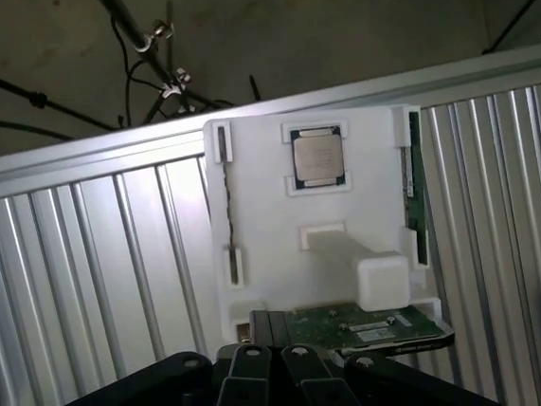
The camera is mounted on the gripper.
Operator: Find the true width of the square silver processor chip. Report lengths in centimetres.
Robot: 4.3 centimeters.
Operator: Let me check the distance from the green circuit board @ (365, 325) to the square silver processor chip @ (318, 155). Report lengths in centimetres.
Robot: 14.5 centimeters.
